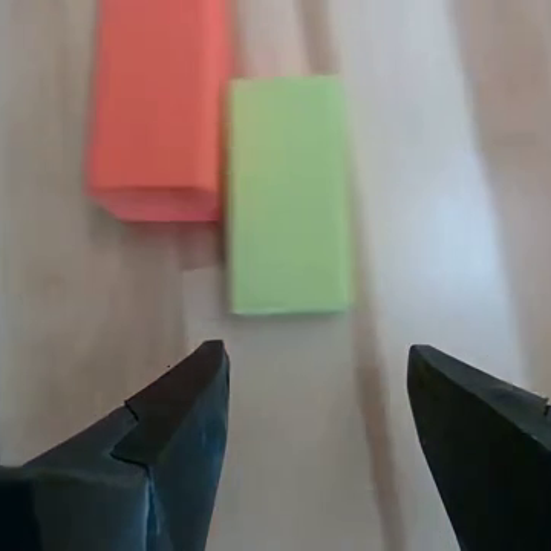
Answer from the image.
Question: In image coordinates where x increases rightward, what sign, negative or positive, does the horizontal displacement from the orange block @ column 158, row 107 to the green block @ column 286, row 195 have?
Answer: positive

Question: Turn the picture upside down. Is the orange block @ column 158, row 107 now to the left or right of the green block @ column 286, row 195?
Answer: right

